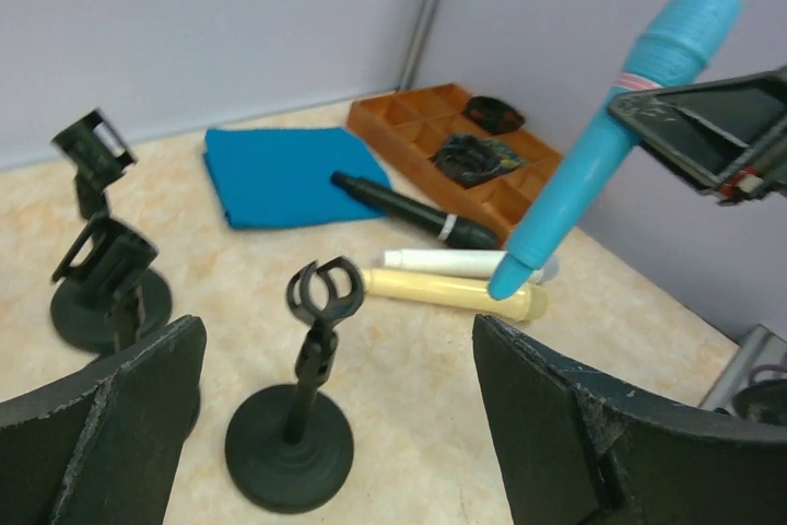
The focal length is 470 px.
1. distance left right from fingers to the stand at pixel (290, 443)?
From here, 0.040 m to the left.
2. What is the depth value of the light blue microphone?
It's roughly 0.282 m from the lens.
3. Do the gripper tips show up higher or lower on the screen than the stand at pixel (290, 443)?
The gripper tips are higher in the photo.
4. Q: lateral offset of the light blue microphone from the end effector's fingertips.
0.210 m to the right or so.
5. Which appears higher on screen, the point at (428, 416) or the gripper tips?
The gripper tips are higher in the image.
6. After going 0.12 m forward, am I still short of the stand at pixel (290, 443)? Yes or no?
No.
